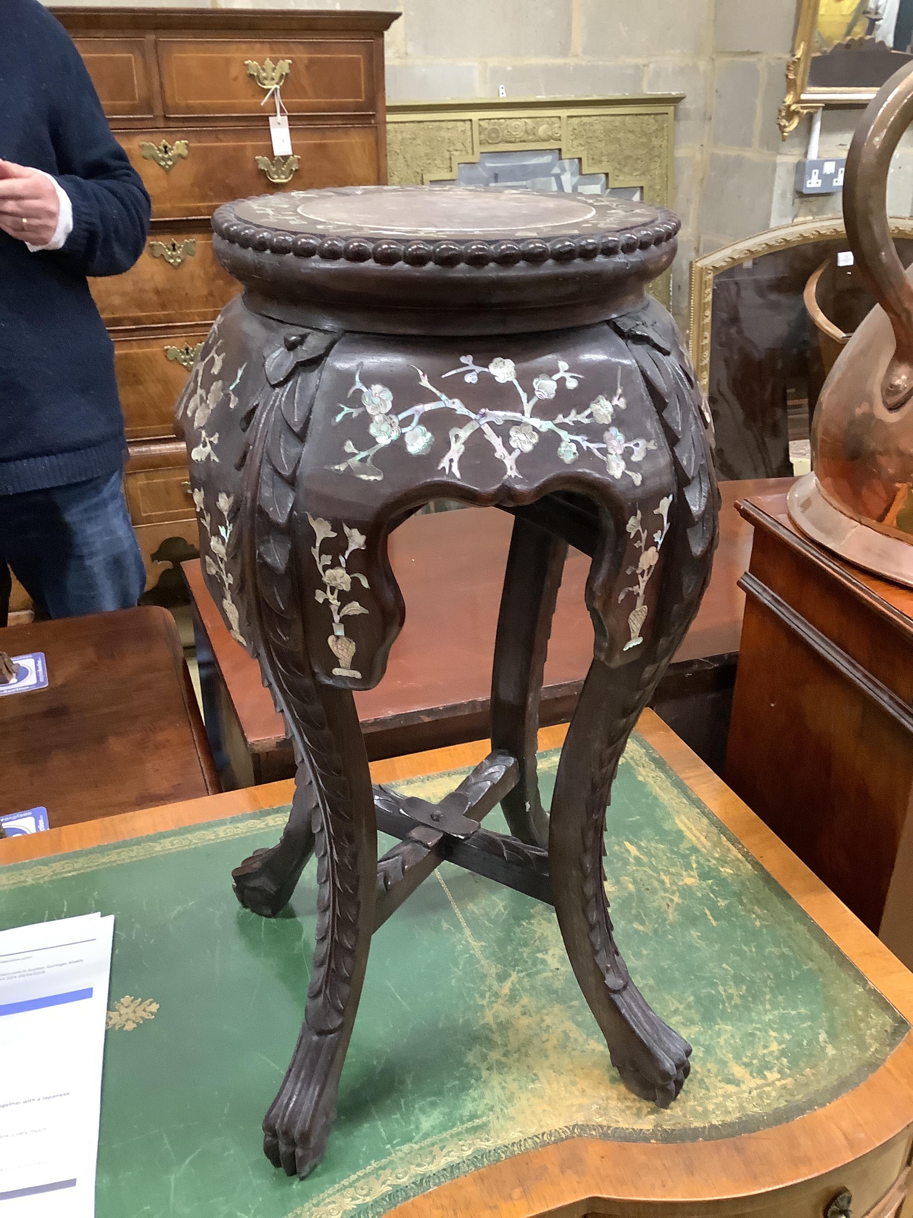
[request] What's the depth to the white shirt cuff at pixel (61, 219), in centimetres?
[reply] Approximately 168.6 centimetres
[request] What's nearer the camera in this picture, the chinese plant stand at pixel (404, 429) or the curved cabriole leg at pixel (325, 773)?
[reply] The chinese plant stand
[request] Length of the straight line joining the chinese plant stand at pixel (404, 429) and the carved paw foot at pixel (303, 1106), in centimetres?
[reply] Approximately 62.2 centimetres
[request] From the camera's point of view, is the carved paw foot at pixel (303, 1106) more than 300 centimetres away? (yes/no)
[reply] No
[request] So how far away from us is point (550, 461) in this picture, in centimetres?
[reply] Approximately 100.6 centimetres
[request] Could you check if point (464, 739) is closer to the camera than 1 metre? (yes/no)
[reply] No
